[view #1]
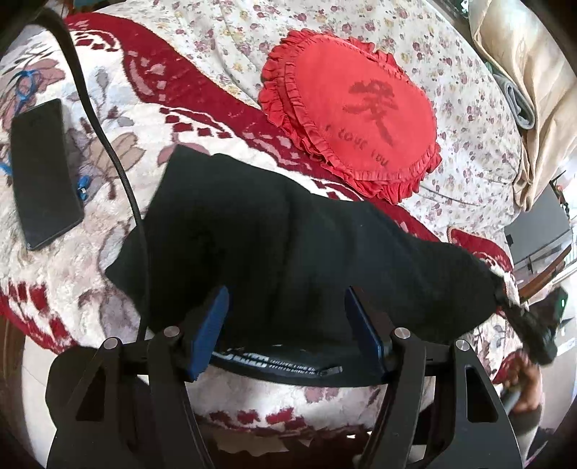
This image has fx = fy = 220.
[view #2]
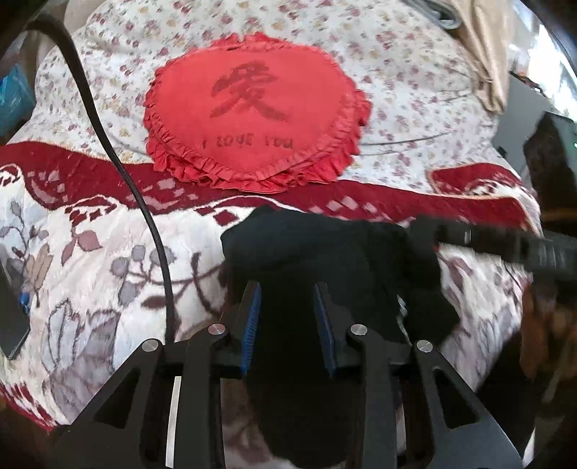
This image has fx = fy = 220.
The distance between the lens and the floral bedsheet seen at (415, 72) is 0.42m.
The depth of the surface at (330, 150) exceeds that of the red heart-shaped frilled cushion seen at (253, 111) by 0.06m.
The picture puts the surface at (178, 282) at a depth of 0.19m.
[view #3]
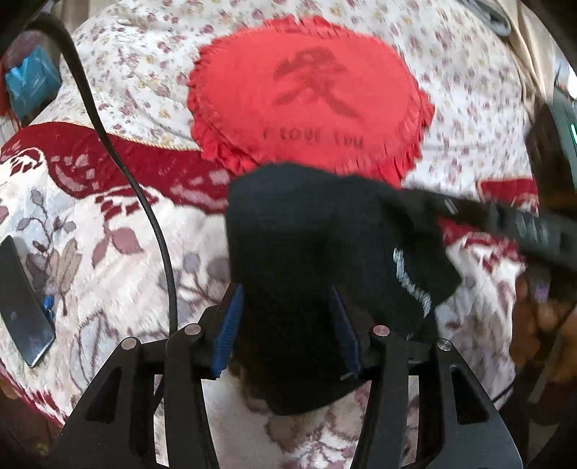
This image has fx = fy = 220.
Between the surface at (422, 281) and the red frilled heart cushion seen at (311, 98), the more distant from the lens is the red frilled heart cushion seen at (311, 98).
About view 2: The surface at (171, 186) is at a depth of 0.27m.
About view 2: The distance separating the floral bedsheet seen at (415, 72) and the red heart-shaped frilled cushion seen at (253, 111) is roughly 0.52m.
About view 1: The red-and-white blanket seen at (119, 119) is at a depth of 0.21m.
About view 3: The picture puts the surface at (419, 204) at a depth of 0.13m.
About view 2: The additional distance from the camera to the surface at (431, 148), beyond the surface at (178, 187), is 0.22m.
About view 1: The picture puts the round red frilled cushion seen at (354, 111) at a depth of 0.32m.
